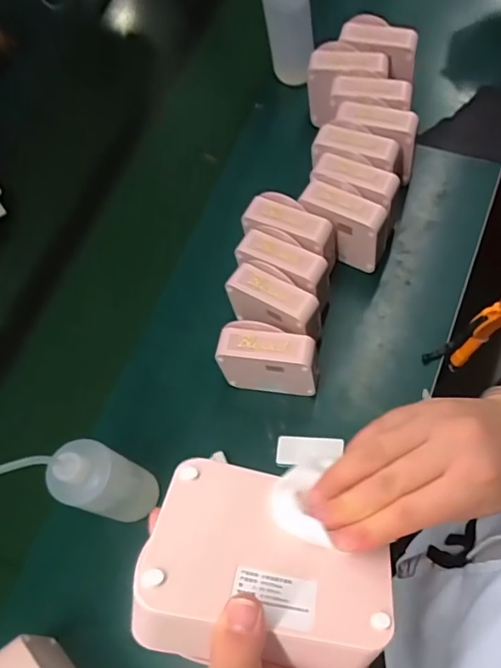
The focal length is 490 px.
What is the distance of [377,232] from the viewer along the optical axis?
71.6 centimetres

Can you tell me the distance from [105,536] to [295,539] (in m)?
0.51

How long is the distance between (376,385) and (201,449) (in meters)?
0.26

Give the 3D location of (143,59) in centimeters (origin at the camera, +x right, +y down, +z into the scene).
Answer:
(-19.0, -52.4, 126.4)

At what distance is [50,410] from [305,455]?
0.35 meters

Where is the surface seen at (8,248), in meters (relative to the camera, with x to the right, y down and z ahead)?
(-0.376, -0.108, 0.963)

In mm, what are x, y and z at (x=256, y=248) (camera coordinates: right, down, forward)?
(20, -98, 725)

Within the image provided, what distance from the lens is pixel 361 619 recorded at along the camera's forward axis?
0.692 ft

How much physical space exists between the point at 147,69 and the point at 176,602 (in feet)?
4.10

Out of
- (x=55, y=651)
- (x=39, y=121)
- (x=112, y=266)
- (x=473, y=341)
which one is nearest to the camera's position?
(x=55, y=651)

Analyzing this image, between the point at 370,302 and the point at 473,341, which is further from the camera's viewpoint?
the point at 370,302

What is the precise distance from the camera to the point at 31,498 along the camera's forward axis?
68.5 centimetres

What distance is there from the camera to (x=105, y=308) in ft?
2.65

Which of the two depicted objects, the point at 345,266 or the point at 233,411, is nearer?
the point at 233,411

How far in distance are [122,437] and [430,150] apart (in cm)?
67.3

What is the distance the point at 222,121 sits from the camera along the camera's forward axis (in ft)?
3.51

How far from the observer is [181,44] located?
1.18 m

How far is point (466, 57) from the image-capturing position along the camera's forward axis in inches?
39.65

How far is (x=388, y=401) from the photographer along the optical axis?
665 millimetres

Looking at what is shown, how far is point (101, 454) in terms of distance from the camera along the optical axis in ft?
1.89

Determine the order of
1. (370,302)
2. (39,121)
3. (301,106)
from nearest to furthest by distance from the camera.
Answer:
(370,302) < (301,106) < (39,121)

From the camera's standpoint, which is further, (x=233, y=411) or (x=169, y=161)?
(x=169, y=161)

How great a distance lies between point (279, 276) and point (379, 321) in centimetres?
16.5
